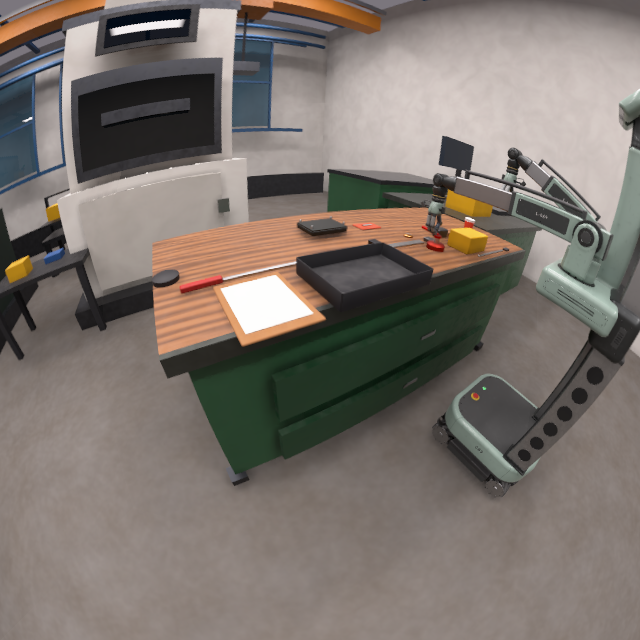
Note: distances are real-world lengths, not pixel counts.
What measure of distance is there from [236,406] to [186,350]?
335mm

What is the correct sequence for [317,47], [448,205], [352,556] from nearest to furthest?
[352,556] → [448,205] → [317,47]

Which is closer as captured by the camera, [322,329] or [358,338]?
[322,329]

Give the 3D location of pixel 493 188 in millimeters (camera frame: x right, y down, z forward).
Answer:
(612, -464, 766)

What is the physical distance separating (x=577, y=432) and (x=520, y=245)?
2.014 meters

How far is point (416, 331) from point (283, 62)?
23.917 feet

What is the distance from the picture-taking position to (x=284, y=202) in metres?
5.603

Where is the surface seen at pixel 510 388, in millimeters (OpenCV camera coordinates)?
(1062, 382, 1256)

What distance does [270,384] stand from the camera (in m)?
0.864

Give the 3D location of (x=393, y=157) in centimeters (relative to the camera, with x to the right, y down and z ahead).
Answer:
(145.9, -322.6, 471.0)

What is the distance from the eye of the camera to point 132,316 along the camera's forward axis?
2.058m

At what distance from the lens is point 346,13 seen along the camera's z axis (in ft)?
8.428

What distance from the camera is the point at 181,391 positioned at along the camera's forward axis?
148.5 centimetres

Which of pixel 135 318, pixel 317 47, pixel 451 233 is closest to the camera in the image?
pixel 451 233

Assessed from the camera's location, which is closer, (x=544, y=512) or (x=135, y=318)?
(x=544, y=512)

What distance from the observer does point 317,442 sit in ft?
3.835

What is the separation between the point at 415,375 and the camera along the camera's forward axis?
52.96 inches

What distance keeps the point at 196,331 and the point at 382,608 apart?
121.3 centimetres

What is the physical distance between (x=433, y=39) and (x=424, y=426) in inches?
227.83

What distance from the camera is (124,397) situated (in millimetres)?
1381

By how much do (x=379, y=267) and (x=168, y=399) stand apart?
53.99 inches

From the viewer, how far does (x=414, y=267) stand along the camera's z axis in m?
0.926

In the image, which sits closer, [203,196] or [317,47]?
[203,196]
